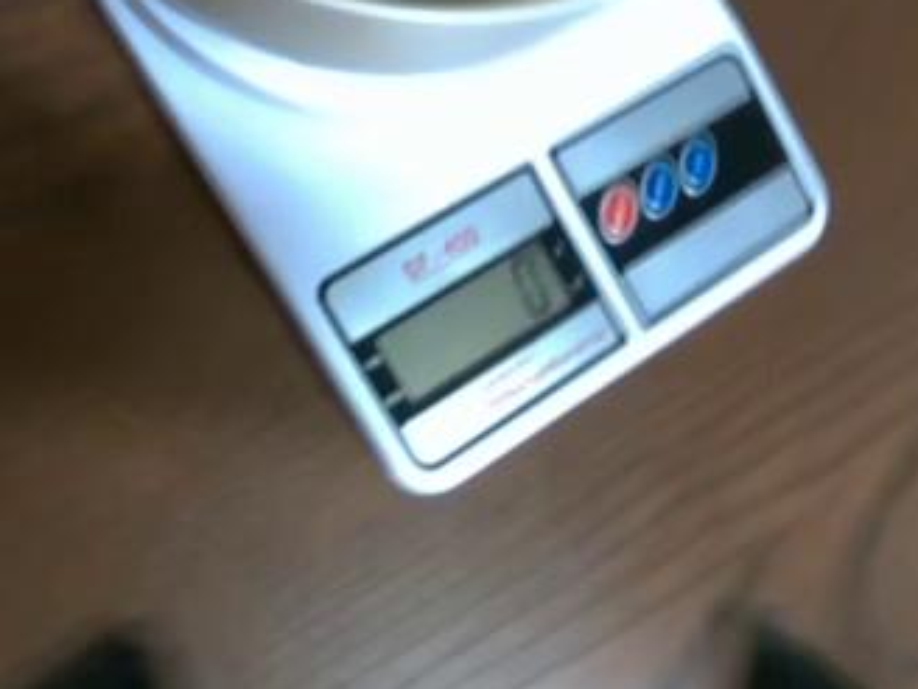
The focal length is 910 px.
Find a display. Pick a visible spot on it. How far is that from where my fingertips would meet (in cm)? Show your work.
Where the fingertips would meet: pixel (442, 675), depth ≈ 9.5 cm
Display: pixel (454, 334), depth ≈ 23.3 cm
Ahead = object depth - fingertip depth = 23.3 - 9.5 = 13.8 cm
Right of the fingertips ≈ 0.2 cm
Down from the fingertips ≈ -3.9 cm
Total distance = sqrt(ahead^2 + right^2 + down^2) = sqrt(13.8^2 + 0.2^2 + (-3.9)^2) = 14.3 cm
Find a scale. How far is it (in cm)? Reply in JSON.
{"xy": [516, 211], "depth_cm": 23.9}
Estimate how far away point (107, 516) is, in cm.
22.4
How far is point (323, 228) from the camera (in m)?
0.23
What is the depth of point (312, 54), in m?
0.18
